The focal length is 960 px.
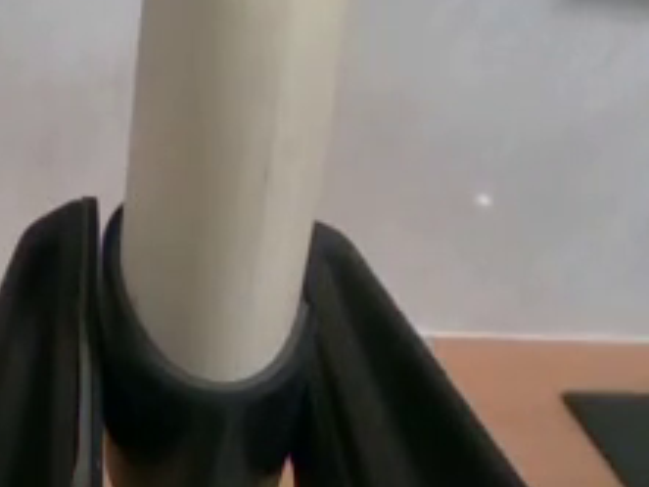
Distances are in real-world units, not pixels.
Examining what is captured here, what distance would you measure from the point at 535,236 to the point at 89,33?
16.30 inches

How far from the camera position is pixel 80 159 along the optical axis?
673 mm

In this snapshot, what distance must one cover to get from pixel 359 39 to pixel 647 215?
0.323 meters

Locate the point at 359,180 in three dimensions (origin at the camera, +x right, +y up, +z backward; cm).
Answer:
(2.3, 4.8, -75.4)

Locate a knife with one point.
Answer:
(251, 42)

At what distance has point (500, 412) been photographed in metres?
0.780

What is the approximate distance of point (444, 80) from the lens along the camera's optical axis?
72.5 centimetres

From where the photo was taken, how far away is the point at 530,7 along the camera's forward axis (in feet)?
2.336

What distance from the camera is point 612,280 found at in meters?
0.899

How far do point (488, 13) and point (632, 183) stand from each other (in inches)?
8.55

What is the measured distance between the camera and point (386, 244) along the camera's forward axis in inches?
31.29

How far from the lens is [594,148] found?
2.636 feet

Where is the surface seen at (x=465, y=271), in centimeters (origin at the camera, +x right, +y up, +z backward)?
(11.3, -2.4, -84.4)

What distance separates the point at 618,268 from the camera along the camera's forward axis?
89.3cm
